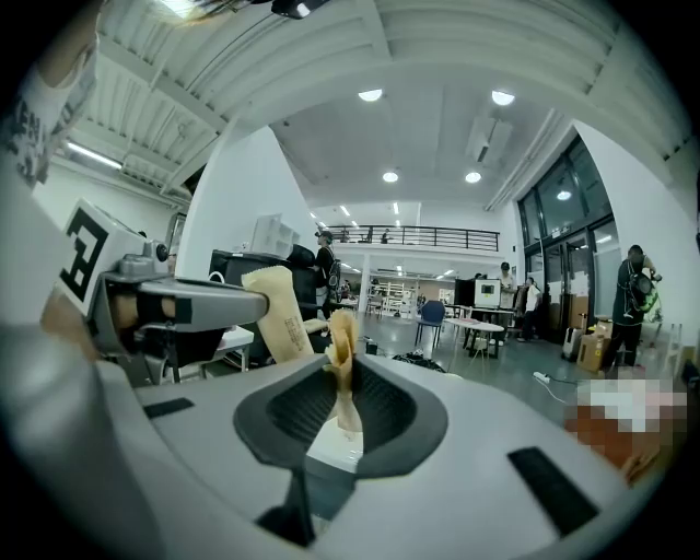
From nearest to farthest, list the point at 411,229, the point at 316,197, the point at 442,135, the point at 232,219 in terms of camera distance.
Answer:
the point at 232,219, the point at 442,135, the point at 411,229, the point at 316,197

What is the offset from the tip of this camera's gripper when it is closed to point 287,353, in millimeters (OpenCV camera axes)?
(-53, 23, 39)

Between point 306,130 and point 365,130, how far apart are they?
6.372ft

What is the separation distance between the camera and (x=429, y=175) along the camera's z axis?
5.169m

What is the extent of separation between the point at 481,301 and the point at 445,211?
16.570ft

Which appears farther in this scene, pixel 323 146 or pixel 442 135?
pixel 323 146

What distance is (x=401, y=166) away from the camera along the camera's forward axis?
16.907 feet

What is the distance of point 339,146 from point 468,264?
613.7 cm

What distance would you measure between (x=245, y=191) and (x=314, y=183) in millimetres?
5470

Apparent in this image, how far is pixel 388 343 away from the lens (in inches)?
101.24

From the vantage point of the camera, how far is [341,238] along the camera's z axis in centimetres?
711.1

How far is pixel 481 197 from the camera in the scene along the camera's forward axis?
491.9 cm

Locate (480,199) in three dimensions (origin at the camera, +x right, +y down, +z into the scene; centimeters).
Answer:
(505.3, -291.9, 500.3)

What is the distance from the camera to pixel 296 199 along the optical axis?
348.6 centimetres

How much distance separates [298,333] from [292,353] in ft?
0.071

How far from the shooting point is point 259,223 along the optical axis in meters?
2.515

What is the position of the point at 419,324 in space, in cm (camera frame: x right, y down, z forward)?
(119.7, 83.8, 262.2)

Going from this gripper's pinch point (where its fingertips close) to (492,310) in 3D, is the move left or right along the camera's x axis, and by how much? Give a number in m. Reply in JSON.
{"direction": "right", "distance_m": 2.152}

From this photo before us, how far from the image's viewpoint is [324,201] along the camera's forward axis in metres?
7.213

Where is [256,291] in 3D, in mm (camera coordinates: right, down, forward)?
(-82, 14, 134)

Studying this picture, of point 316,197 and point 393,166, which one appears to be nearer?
point 393,166

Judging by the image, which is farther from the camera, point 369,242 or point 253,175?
point 369,242

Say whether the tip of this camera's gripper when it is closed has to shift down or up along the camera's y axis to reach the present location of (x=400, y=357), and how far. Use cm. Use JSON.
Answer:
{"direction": "down", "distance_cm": 92.8}

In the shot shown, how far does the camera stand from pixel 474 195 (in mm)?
5011

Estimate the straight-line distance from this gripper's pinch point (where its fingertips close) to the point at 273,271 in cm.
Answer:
9.3

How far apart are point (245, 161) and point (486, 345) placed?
5120 mm

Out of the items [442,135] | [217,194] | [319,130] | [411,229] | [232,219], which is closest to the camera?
[217,194]
